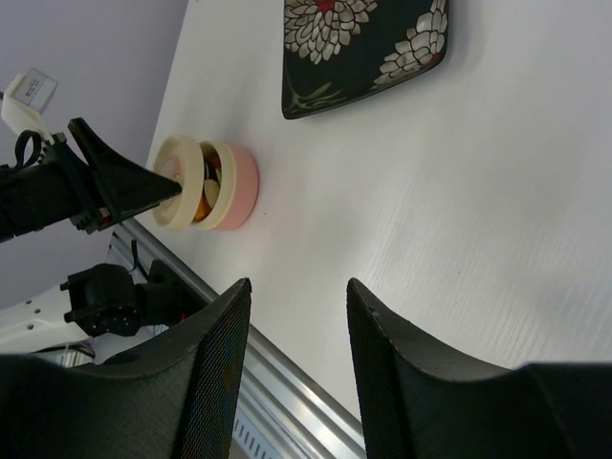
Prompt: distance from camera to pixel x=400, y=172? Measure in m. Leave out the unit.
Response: 0.346

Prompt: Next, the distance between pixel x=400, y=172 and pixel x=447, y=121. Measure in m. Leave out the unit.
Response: 0.058

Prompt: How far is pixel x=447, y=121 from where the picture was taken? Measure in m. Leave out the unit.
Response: 0.320

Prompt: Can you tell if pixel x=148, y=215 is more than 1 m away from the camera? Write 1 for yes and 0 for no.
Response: 0

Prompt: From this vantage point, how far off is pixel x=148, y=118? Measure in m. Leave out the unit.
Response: 0.752

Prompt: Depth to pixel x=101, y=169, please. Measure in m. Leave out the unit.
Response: 0.355

